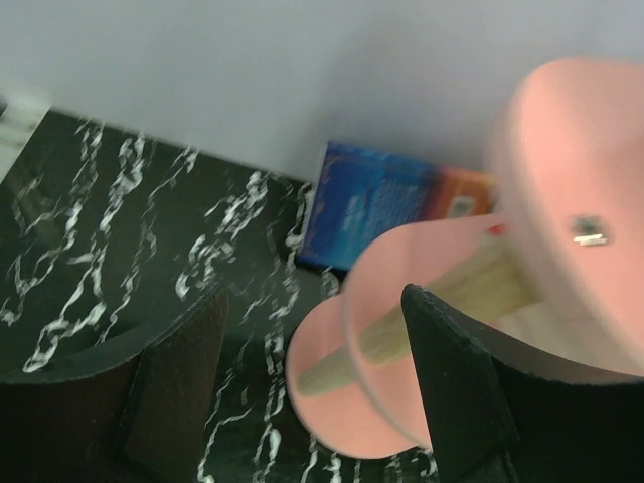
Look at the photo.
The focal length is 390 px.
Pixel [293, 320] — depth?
That's 465 millimetres.
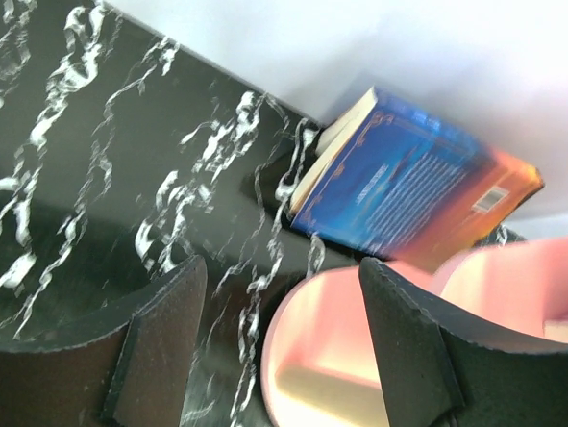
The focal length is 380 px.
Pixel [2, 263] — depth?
That's 268 millimetres.
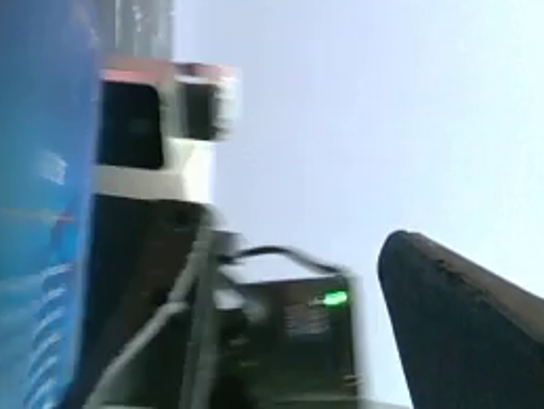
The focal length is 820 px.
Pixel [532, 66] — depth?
That's 955 millimetres.
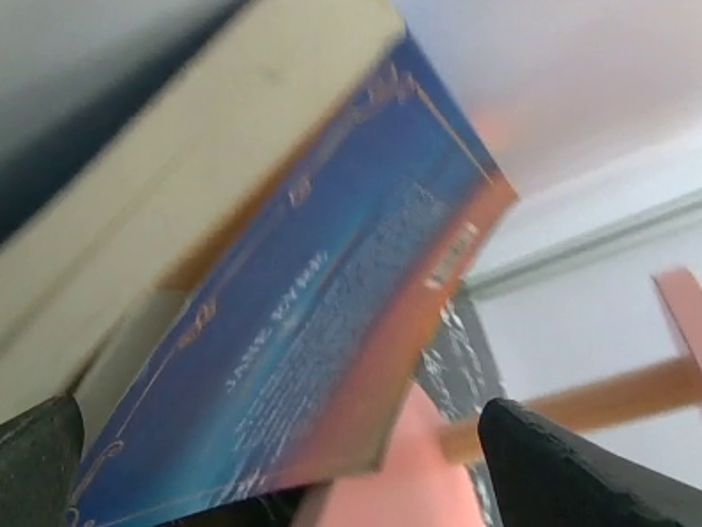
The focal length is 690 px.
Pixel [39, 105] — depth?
That's 147 millimetres.
